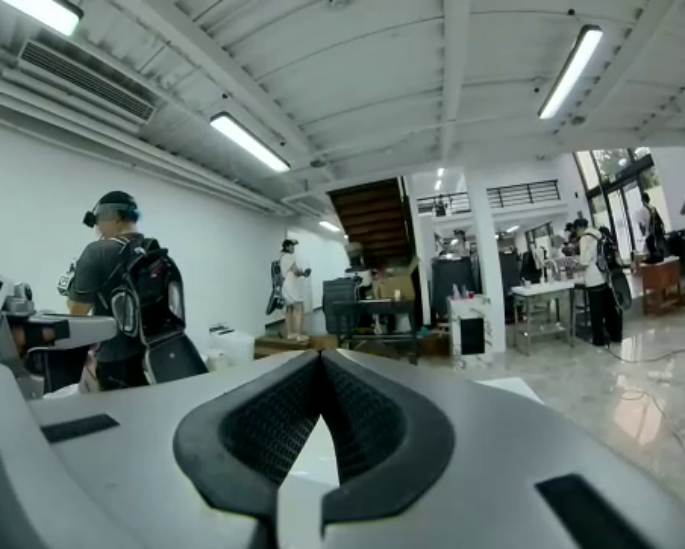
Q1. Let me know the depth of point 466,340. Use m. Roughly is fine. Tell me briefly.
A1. In camera coordinates, point 466,340 has a depth of 2.4 m.

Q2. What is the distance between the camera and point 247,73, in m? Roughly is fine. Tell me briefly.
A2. Relative to the camera, point 247,73 sits at a depth of 1.3 m.

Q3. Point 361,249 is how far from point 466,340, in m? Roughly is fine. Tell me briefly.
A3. Measured in 3D, the distance from point 466,340 to point 361,249 is 2.5 m.

